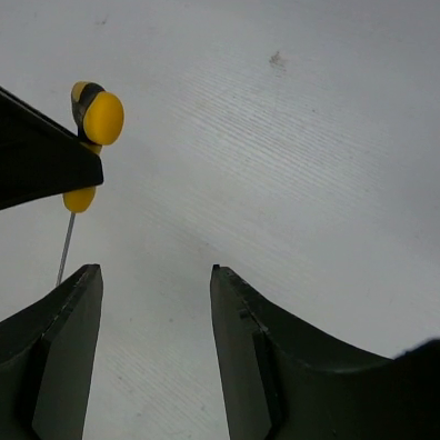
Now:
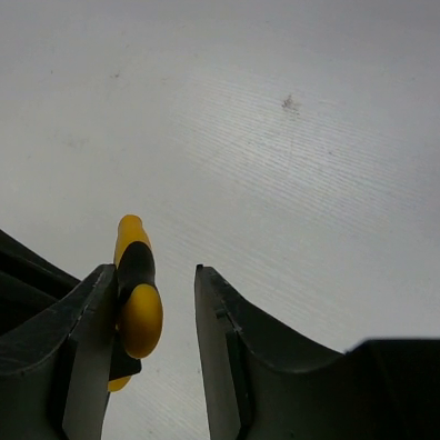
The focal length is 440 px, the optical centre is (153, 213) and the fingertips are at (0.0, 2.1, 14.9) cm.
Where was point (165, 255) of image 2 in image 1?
[144, 206]
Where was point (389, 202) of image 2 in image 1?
[366, 161]
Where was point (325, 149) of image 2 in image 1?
[308, 106]
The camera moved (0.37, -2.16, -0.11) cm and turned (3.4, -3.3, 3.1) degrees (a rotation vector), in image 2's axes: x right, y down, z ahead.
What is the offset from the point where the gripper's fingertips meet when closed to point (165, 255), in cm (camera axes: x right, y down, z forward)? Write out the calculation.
Match in image 1: (144, 206)
Lens distortion: small
With the camera's turn undone = (144, 206) rotated by (-3.4, 3.3, -3.1) degrees = (170, 232)
Disparity in y = 232 - 255 = -23 px
Pixels from centre = 232 - 213 = 19 px
Depth = (focal length * move down - pixels from centre * move ahead) / disparity = (440 * (-2.16) - 19 * (-0.11)) / (-23) = (-950.4 - (-2.09)) / (-23) = -948.31 / (-23) = 41.2 cm
Right of the camera = (x - centre x) * depth / focal length = (165 - 153) * 41.2 / 440 = 1.1 cm
Down from the camera = (y - centre y) * depth / focal length = (255 - 213) * 41.2 / 440 = 3.9 cm
From the fingertips = (right, down, depth) - fingertips = (1.1, 3.9, 41.2) - (0.0, 2.1, 14.9) = (1.1, 1.8, 26.3) cm
Between the fingers? no
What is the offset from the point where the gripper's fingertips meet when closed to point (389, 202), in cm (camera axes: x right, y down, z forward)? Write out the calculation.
Match in image 1: (366, 161)
Lens distortion: small
With the camera's turn undone = (366, 161) rotated by (-3.4, 3.3, -3.1) degrees = (394, 174)
Disparity in y = 174 - 202 = -28 px
Pixels from centre = 174 - 213 = -39 px
Depth = (focal length * move down - pixels from centre * move ahead) / disparity = (440 * (-2.16) - (-39) * (-0.11)) / (-28) = (-950.4 - 4.29) / (-28) = -954.69 / (-28) = 34.1 cm
Right of the camera ≈ 18.5 cm
Down from the camera ≈ -0.9 cm
From the fingertips = (right, down, depth) - fingertips = (18.5, -0.9, 34.1) - (0.0, 2.1, 14.9) = (18.5, -3.0, 19.2) cm
Between the fingers? no
